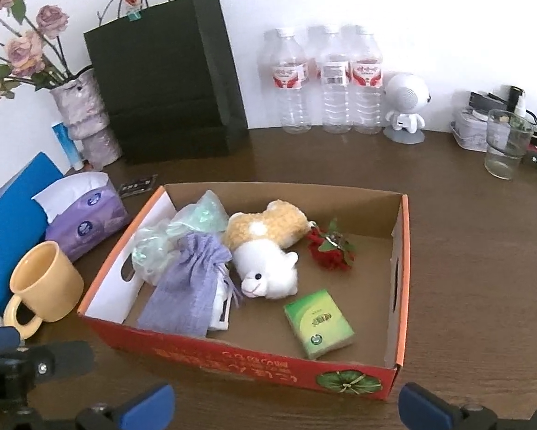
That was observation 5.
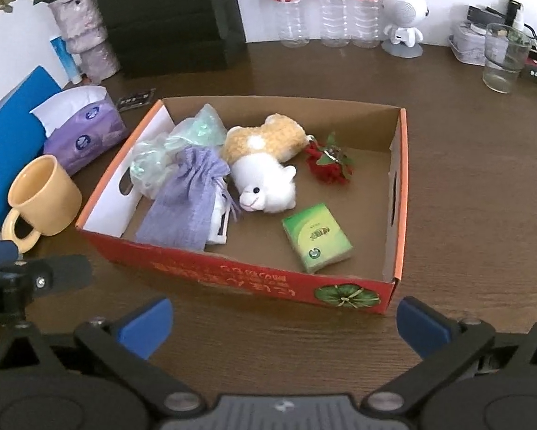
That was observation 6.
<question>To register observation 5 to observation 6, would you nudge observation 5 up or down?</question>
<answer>up</answer>
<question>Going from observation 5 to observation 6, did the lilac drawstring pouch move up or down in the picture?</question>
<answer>up</answer>
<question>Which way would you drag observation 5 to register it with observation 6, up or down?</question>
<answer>up</answer>
